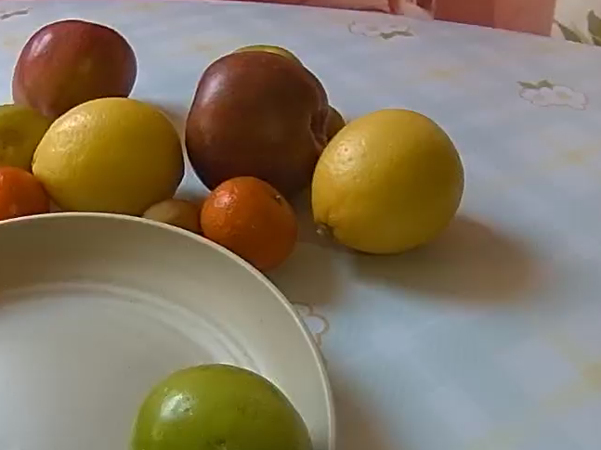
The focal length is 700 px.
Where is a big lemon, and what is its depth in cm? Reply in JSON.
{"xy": [388, 177], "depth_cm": 24.6}
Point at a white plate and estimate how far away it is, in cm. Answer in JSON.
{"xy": [11, 350], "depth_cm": 25.0}
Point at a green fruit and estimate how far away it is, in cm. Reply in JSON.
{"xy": [218, 437], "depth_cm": 15.1}
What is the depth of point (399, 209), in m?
0.249
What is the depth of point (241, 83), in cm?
27.4
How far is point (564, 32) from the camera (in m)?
0.525
